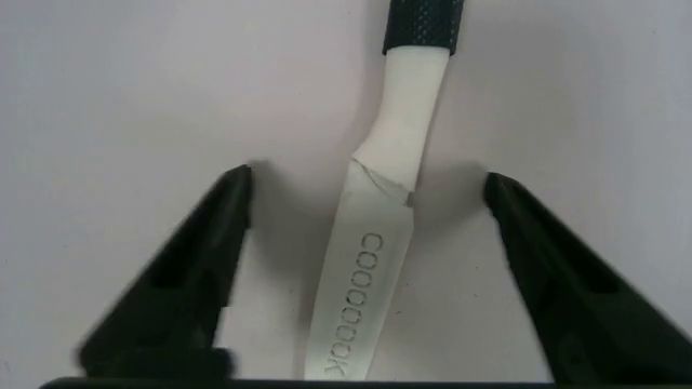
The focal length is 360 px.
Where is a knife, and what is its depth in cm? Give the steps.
Pixel: (373, 222)
Opposite edges: (347, 180), (408, 195)
Apparent size = sqrt((408 - 347)^2 + (195 - 180)^2) = 63 px
True size ≈ 2.5 cm
Distance = focal length * true size / apparent size = 360 * 2.5 / 63 = 14.3 cm
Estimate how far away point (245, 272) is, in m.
0.156
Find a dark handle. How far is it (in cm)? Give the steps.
Pixel: (424, 21)
Opposite edges: (387, 26), (459, 27)
Apparent size = sqrt((459 - 387)^2 + (27 - 26)^2) = 72 px
True size ≈ 2.5 cm
Distance = focal length * true size / apparent size = 360 * 2.5 / 72 = 12.5 cm
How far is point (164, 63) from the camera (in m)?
0.146
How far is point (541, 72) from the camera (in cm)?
12.3
